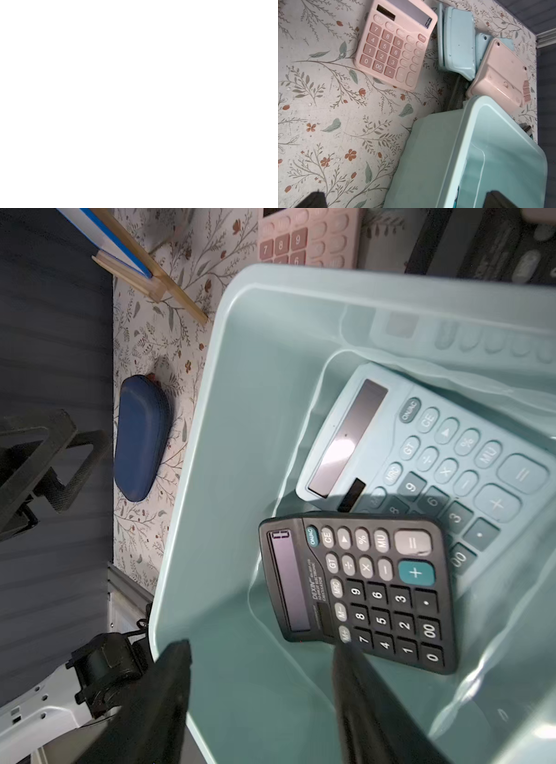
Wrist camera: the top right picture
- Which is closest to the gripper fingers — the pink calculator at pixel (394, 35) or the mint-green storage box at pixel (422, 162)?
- It would be the mint-green storage box.
